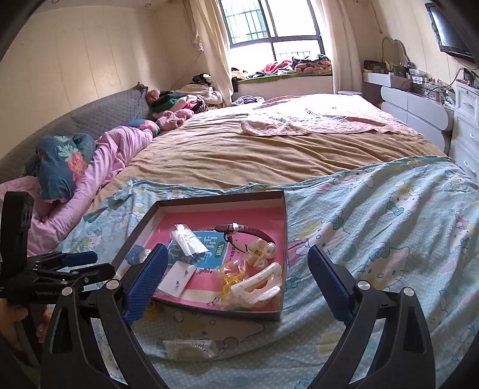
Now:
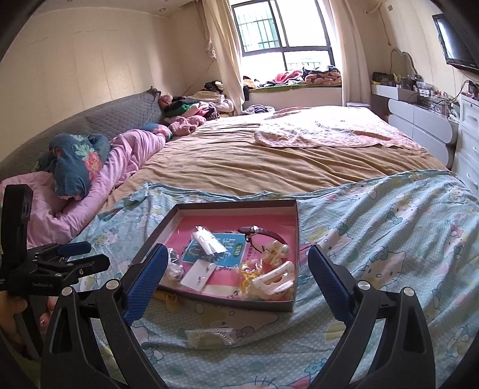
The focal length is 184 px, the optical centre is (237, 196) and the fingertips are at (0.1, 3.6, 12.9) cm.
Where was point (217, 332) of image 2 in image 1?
[195, 344]
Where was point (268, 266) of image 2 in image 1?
[252, 269]
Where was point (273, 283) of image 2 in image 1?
[256, 290]
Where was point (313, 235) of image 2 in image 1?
[304, 230]
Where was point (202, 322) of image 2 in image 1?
[181, 331]
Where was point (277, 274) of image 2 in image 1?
[261, 279]
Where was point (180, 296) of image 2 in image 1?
[159, 303]
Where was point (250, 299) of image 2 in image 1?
[231, 309]
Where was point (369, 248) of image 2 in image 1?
[368, 244]
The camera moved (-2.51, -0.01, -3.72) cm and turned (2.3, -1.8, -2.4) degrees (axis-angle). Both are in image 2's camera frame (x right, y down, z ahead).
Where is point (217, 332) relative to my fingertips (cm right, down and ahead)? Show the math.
Same point in image 1: (195, 344)
Lens distortion: too large to triangulate
Depth by eye: about 19.0 cm
Right of the camera: about -2.7 cm
Down from the camera: about 17.6 cm
Offset = (right, down, depth) - fingertips = (-2.7, 17.6, 19.0) - (0.1, 3.6, 12.9) = (-2.8, 14.0, 6.1) cm
Between the fingers? no
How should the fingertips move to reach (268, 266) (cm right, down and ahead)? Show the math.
Same point in image 1: (252, 269)
Lens distortion: too large to triangulate
Depth by eye: about 27.8 cm
Right of the camera: about 4.9 cm
Down from the camera: about 11.2 cm
Offset = (right, down, depth) - fingertips = (4.9, 11.2, 27.8) - (0.1, 3.6, 12.9) = (4.8, 7.6, 14.9) cm
Between the fingers? no
